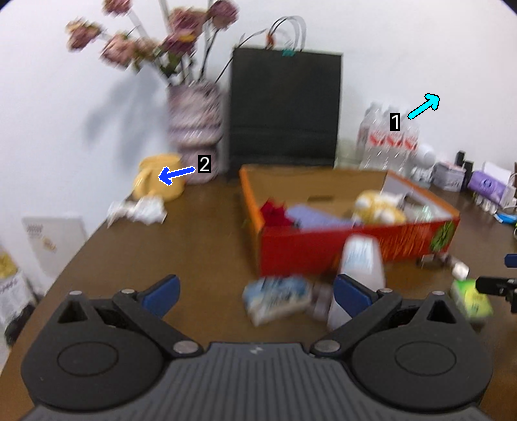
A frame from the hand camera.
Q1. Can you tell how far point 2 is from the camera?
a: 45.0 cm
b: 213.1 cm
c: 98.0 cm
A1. a: 45.0 cm

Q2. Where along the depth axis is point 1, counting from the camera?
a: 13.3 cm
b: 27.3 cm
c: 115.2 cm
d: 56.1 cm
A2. d: 56.1 cm

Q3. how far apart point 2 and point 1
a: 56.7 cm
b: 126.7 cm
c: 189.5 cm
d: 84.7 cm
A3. d: 84.7 cm

